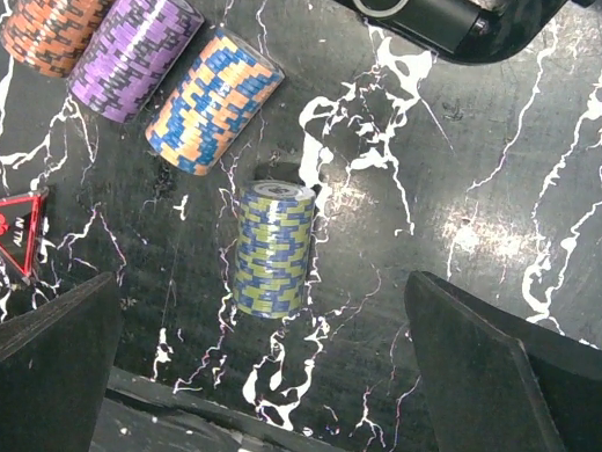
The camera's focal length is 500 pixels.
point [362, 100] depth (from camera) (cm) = 26
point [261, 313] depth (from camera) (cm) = 27
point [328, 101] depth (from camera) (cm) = 27
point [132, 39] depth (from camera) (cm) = 23
